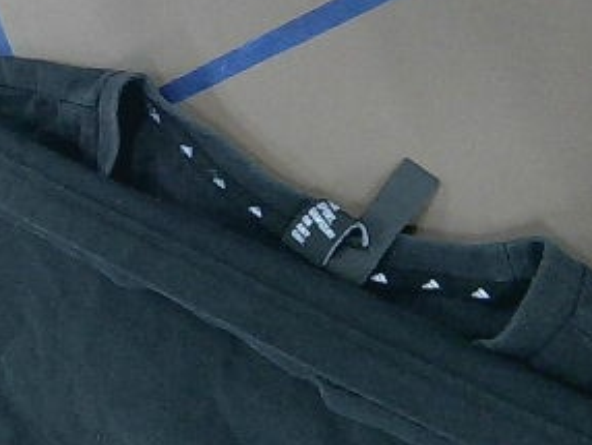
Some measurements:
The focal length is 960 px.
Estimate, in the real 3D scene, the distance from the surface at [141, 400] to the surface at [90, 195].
Approx. 98 millimetres

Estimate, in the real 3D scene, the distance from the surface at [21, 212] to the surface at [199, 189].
Approx. 91 millimetres

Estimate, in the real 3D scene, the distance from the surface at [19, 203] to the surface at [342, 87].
Approx. 163 millimetres

